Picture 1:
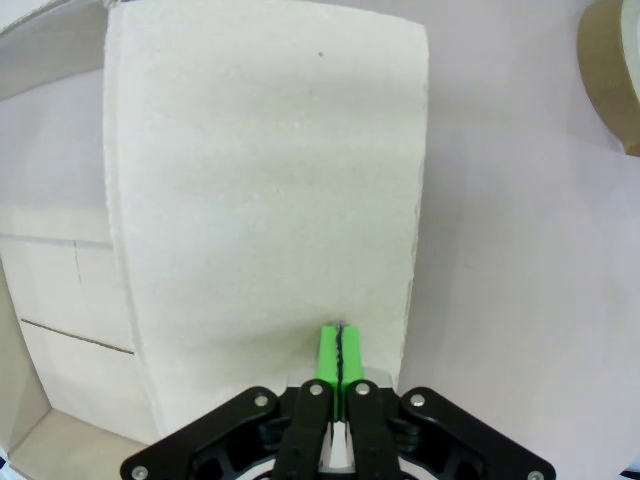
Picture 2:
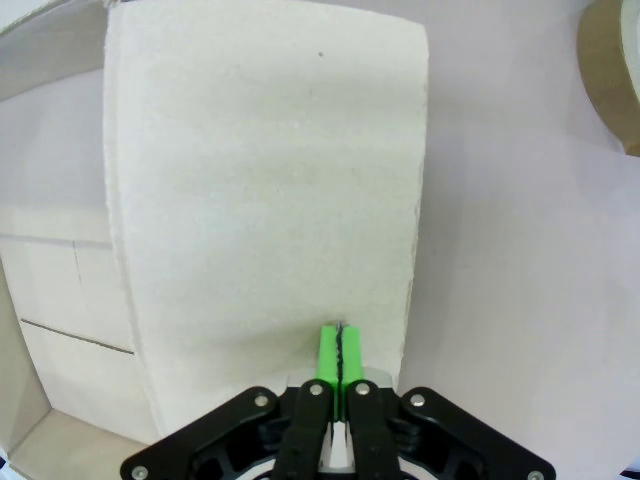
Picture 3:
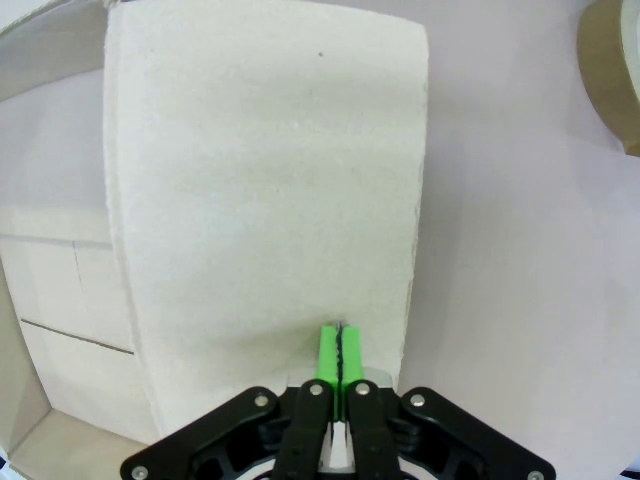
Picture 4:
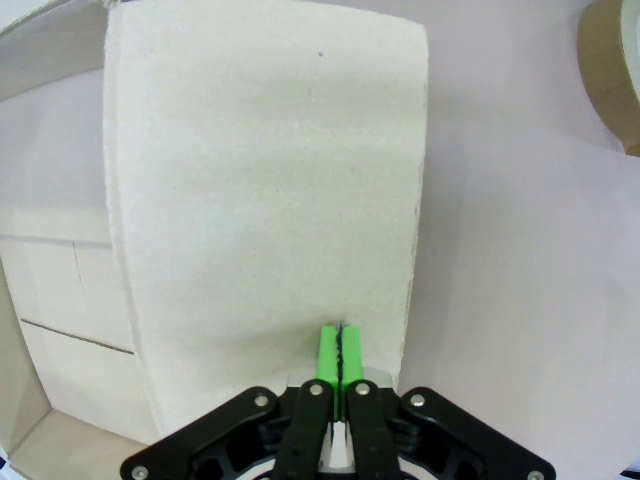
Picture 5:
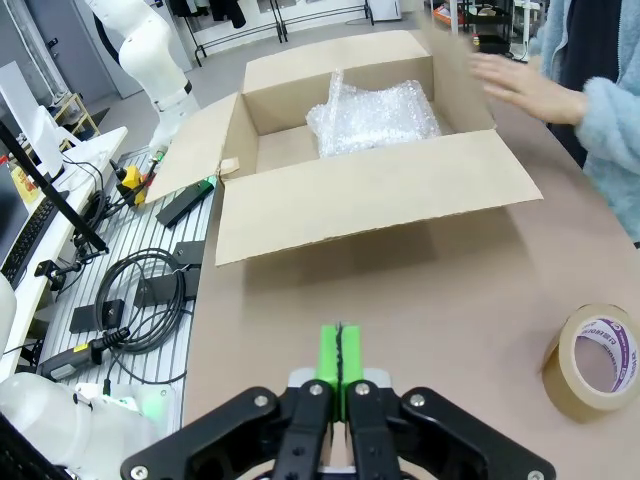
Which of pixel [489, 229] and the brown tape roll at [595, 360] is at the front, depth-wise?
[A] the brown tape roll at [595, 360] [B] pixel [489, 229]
[A]
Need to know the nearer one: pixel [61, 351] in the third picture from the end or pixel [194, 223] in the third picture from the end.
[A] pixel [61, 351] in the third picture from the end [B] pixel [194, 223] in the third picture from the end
[B]
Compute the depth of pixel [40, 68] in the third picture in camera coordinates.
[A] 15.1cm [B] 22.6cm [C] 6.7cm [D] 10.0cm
[A]
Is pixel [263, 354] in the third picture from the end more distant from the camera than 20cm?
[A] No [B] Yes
[A]
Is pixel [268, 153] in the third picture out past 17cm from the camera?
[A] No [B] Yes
[A]
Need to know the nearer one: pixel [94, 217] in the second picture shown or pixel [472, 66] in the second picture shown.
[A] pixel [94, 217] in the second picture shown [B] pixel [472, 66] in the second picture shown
[B]
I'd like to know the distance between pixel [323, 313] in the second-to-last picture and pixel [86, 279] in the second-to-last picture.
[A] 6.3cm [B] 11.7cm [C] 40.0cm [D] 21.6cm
[D]
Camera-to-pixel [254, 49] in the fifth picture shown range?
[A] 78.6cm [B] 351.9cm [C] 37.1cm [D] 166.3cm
[B]
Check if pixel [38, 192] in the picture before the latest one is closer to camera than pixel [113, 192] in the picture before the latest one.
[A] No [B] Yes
[A]
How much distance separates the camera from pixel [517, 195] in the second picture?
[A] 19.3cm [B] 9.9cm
[A]
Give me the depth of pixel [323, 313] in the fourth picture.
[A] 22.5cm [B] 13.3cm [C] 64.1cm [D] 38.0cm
[B]
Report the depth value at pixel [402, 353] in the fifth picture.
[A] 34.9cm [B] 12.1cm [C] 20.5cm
[A]
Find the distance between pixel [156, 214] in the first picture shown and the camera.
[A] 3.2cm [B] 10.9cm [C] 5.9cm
[B]
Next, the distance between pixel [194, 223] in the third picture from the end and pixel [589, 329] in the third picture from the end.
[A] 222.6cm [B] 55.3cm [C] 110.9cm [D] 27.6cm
[D]
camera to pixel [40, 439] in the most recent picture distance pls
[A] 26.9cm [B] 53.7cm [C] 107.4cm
[A]
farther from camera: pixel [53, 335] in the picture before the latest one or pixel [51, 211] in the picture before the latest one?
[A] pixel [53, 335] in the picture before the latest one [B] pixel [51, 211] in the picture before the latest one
[A]
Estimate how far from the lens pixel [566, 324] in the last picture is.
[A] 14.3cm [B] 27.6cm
[B]
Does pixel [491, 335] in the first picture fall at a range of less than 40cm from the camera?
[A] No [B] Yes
[B]
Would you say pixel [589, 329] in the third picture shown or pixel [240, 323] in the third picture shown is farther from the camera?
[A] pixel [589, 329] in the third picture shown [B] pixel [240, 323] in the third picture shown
[A]
